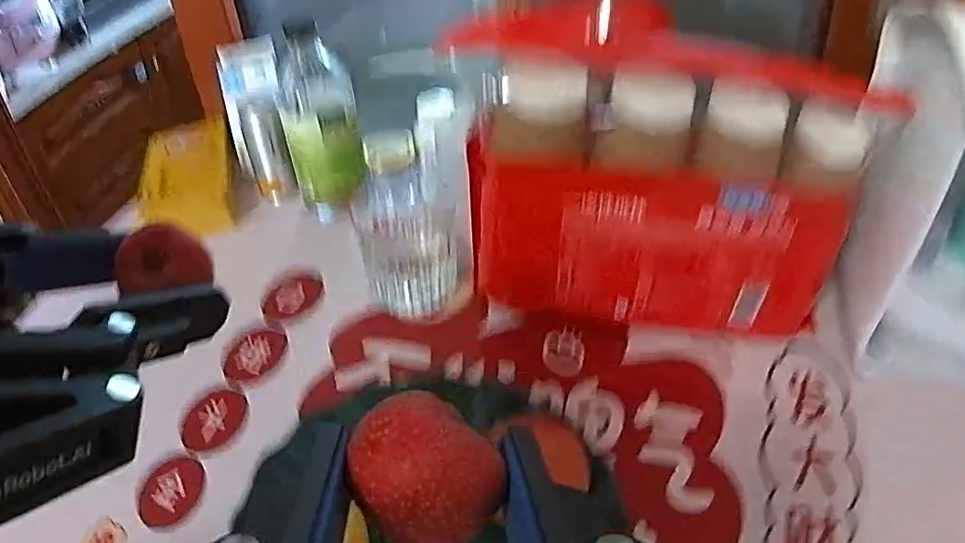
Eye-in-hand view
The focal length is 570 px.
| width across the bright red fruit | 0.03m |
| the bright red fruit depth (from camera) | 0.10m |
